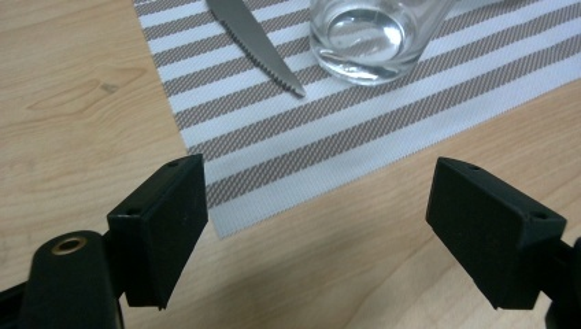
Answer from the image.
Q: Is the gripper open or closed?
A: The gripper is open.
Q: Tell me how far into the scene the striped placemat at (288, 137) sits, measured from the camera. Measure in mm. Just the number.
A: 150
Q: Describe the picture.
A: A black gripper is over a wooden-looking table with a striped placemat that holds a knife and a clear glass.
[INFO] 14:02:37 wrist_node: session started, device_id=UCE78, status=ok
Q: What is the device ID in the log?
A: UCE78
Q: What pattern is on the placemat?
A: Grey-brown and white stripes
